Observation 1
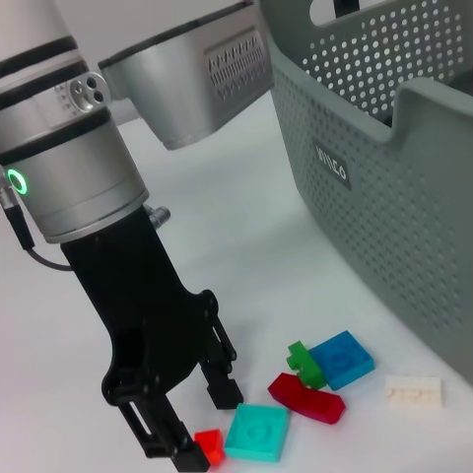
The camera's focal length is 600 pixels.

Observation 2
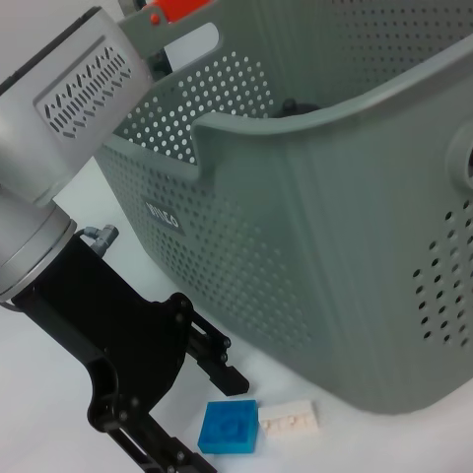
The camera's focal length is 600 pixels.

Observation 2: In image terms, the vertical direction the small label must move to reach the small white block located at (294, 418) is down.
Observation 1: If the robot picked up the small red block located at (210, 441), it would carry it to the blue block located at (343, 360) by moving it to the right in the frame.
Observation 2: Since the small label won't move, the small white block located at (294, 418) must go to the left in the image to meet it.
